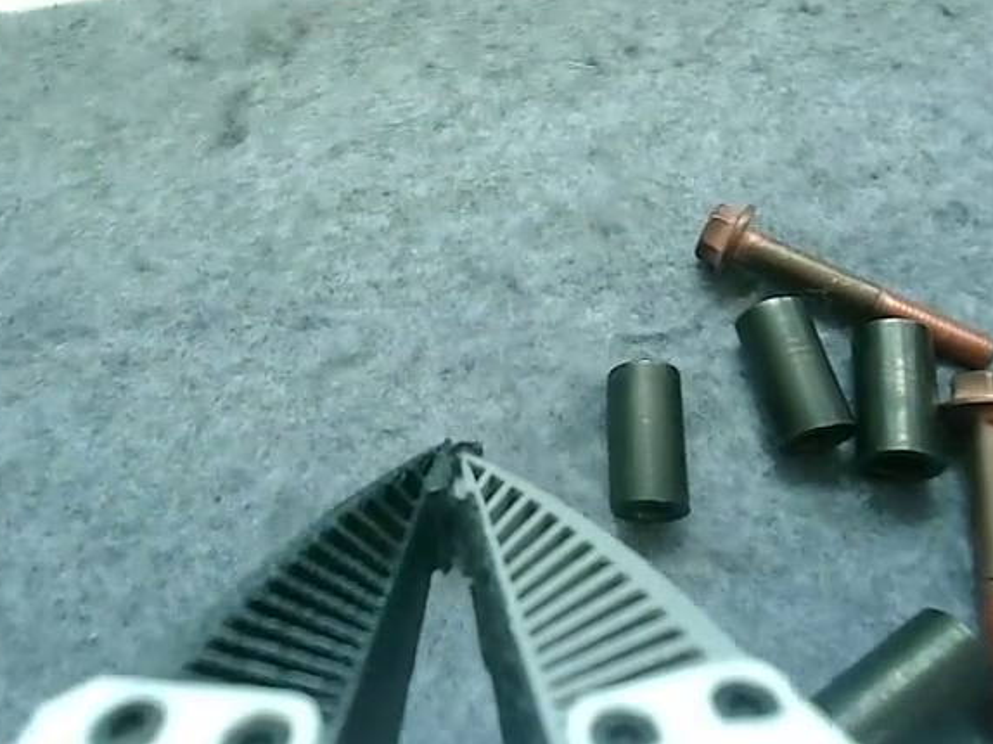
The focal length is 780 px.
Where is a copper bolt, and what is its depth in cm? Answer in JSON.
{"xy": [729, 239], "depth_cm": 20.0}
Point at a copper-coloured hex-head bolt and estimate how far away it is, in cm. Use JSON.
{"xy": [990, 404], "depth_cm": 17.3}
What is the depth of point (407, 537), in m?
0.11
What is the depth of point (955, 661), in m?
0.15
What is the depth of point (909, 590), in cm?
17.0
